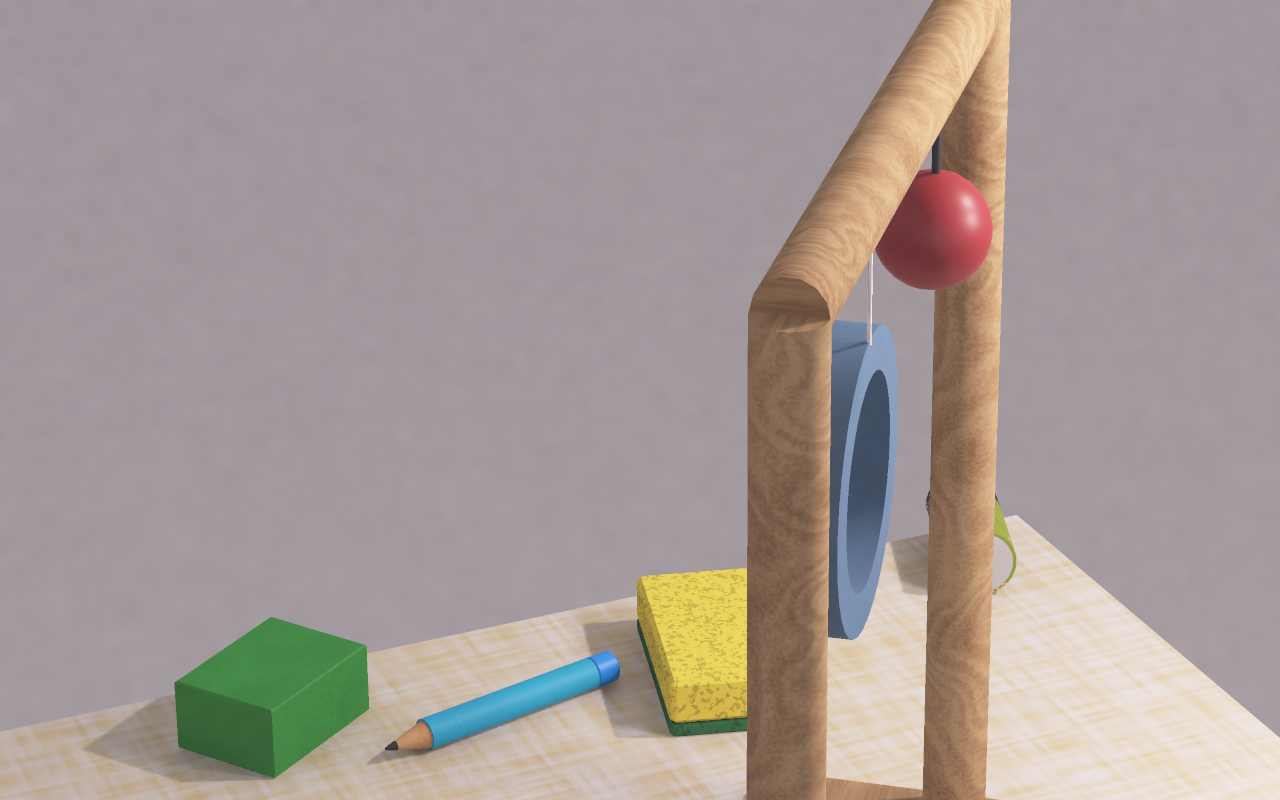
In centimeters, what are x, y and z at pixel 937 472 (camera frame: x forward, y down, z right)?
(150.9, 2.8, 11.3)

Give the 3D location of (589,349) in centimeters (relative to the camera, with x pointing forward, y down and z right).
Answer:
(432.3, -5.5, -5.5)

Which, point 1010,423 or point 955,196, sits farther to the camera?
point 1010,423

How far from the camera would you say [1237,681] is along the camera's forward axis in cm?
363.8

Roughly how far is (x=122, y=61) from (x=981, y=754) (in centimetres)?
374.0

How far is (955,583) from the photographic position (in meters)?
1.52

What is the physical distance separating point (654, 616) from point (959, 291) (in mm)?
288

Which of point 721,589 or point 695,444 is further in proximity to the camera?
point 695,444

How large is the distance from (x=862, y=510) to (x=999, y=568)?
0.41 m

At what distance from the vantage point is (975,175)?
4.764ft

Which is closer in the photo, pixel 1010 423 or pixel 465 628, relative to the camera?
pixel 465 628

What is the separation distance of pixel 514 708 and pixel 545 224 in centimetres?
300.0

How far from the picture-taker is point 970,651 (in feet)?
5.04

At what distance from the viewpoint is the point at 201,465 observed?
406.9cm

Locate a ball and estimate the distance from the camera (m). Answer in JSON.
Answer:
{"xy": [937, 232], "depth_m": 1.380}

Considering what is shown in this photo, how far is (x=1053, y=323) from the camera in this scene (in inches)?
172.25

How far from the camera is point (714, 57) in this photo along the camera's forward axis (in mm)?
5158

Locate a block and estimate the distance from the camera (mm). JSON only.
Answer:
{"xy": [272, 696], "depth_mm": 1629}

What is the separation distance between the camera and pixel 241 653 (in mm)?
1663
